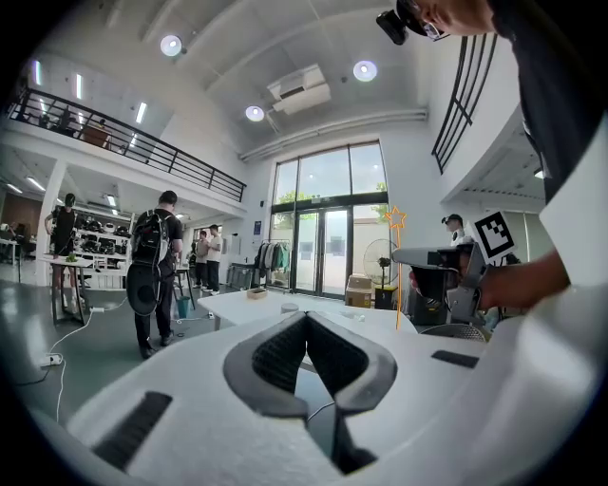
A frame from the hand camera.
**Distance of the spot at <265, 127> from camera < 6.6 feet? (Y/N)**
N

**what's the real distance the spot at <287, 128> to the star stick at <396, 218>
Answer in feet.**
16.2 feet

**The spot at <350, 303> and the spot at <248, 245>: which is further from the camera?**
the spot at <248, 245>

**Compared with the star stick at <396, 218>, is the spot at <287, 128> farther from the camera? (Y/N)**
Y

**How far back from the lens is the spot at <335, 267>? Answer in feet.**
12.6 feet

